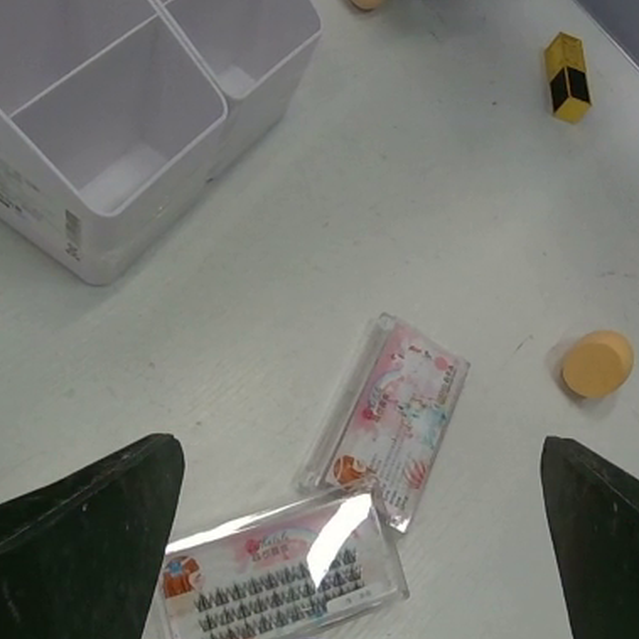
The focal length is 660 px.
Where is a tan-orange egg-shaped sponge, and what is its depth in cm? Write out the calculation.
Pixel: (599, 363)
Endpoints: (572, 390), (625, 338)
Apparent size = sqrt((625 - 572)^2 + (390 - 338)^2) = 74 px
Real size ≈ 4.7 cm
Depth = focal length * real size / apparent size = 660 * 4.7 / 74 = 41.9 cm
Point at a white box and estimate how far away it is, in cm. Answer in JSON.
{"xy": [81, 96], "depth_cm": 29.3}
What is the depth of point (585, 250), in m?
0.504
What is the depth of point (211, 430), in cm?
34.1
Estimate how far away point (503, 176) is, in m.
0.497
